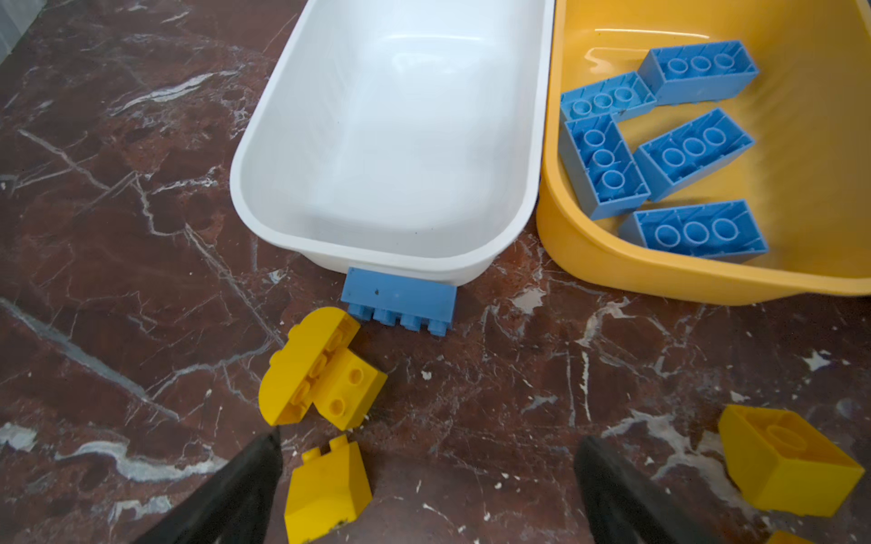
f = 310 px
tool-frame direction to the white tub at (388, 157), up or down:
up
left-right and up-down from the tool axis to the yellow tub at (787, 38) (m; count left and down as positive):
(-0.247, -0.126)
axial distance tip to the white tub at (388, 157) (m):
0.192
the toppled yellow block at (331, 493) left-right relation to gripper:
left
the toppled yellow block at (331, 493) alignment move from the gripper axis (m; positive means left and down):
(0.042, 0.063)
